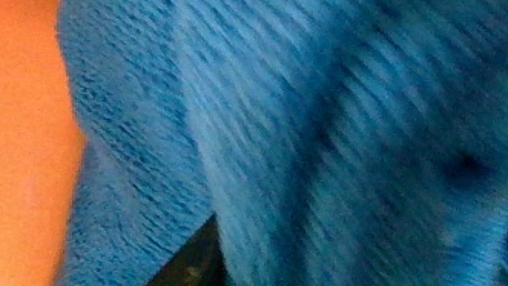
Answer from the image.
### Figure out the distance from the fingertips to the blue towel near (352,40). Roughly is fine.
Around 4 cm to the blue towel near (352,40).

